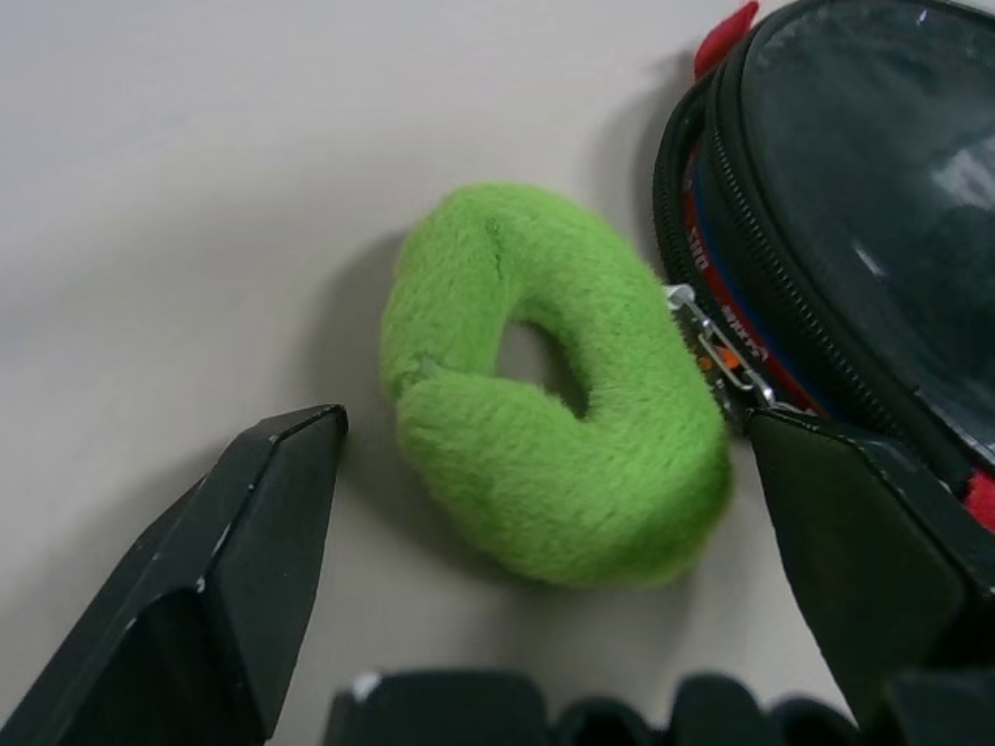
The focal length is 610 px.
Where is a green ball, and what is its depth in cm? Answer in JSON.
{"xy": [551, 404], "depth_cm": 9.3}
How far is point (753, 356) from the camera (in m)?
0.120
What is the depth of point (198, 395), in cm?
10.5
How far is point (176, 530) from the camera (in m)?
0.063
